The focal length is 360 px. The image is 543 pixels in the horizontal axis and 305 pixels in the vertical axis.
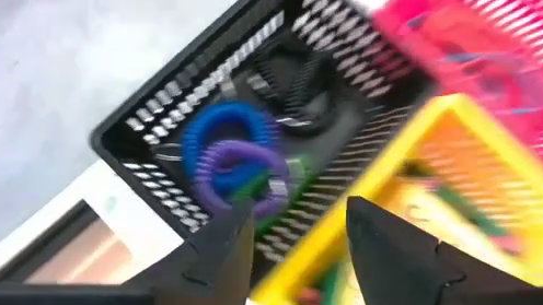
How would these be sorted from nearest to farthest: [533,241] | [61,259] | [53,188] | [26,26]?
[533,241]
[61,259]
[53,188]
[26,26]

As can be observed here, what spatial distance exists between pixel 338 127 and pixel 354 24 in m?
0.065

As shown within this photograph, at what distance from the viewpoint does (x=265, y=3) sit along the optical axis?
0.203m

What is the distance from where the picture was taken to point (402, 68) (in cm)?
20.2

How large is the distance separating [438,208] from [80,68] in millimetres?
1308

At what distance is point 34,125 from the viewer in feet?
3.817

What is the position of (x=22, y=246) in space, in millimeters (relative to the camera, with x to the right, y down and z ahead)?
(-226, 85, 319)

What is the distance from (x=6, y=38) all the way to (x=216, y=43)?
1.400 meters

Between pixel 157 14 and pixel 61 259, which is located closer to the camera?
pixel 61 259

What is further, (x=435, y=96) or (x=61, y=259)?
(x=61, y=259)

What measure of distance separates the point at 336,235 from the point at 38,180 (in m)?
1.238

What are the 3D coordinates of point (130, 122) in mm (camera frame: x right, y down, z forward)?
(-72, -15, 180)

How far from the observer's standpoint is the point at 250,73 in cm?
23.1

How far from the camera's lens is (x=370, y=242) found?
0.087 meters

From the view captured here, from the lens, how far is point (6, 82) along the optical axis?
1184mm

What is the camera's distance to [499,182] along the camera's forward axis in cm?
20.0

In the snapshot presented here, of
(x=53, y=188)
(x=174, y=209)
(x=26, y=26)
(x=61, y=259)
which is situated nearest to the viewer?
(x=174, y=209)

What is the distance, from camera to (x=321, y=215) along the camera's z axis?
17.4 cm

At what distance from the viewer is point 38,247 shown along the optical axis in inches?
12.67

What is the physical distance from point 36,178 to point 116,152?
1181 mm

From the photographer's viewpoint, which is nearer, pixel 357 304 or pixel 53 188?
pixel 357 304

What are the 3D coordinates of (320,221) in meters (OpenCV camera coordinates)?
(0.023, 0.033, 0.172)

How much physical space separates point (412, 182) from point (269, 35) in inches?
4.97
